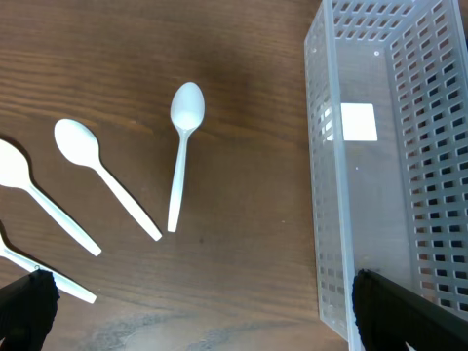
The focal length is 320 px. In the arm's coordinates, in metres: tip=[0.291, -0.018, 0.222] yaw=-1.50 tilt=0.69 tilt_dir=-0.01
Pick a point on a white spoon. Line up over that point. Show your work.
White spoon: at (2, 161)
Spot straight below the gripper: (184, 261)
Offset right in the image ≈ -0.189 m
Offset up in the image ≈ 0.100 m
Image right, in the arm's axes = (cos(yaw), sin(yaw)) = (cos(-1.50), sin(-1.50)) = (0.071, -0.997)
Image up, in the arm's axes = (-sin(yaw), cos(yaw)) = (0.997, 0.071)
Move = offset right × image right + offset up × image up = -0.189 × (0.071, -0.997) + 0.100 × (0.997, 0.071) = (0.086, 0.196) m
Target = tip + move = (0.291, -0.018) + (0.086, 0.196) = (0.377, 0.178) m
Length of the move = √(0.086² + 0.196²) = 0.214 m
Lined up before moving (within 0.02 m)? 0.214 ≥ 0.02, so no
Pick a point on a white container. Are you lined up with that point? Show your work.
White container: at (406, 214)
Spot straight below the gripper: (184, 261)
Offset right in the image ≈ 0.240 m
Offset up in the image ≈ 0.050 m
Image right, in the arm's axes = (cos(yaw), sin(yaw)) = (cos(-1.50), sin(-1.50)) = (0.071, -0.997)
Image up, in the arm's axes = (-sin(yaw), cos(yaw)) = (0.997, 0.071)
Move = offset right × image right + offset up × image up = 0.240 × (0.071, -0.997) + 0.050 × (0.997, 0.071) = (0.067, -0.236) m
Target = tip + move = (0.291, -0.018) + (0.067, -0.236) = (0.358, -0.254) m
Length of the move = √(0.067² + (-0.236)²) = 0.245 m
Lined up (within 0.02 m)? 0.245 ≥ 0.02, so no
